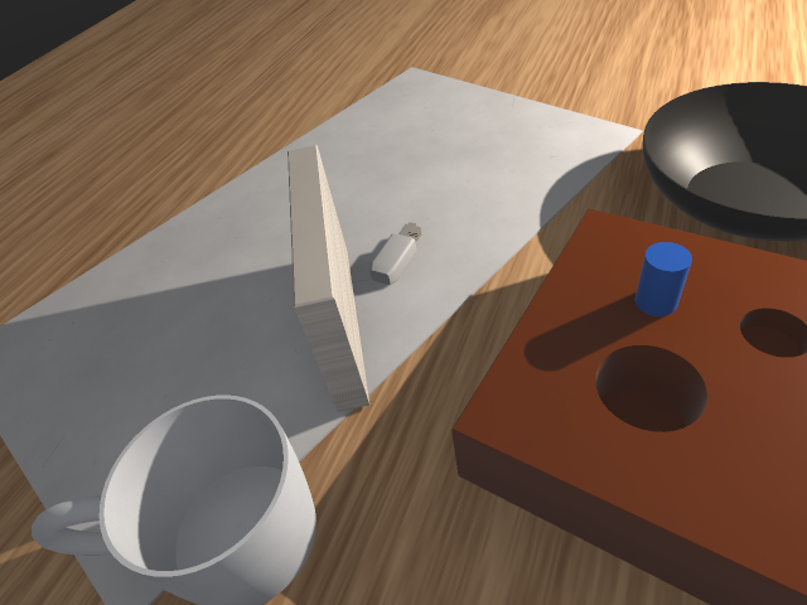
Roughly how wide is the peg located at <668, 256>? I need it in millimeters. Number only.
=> 19
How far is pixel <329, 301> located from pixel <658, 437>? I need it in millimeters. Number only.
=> 146
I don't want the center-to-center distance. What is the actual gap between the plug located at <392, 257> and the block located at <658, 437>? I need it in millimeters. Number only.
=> 98
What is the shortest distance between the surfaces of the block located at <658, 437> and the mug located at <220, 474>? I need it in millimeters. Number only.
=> 67
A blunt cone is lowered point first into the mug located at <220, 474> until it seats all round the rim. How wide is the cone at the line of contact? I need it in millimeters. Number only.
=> 71
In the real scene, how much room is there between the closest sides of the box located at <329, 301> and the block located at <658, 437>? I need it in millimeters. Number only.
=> 61
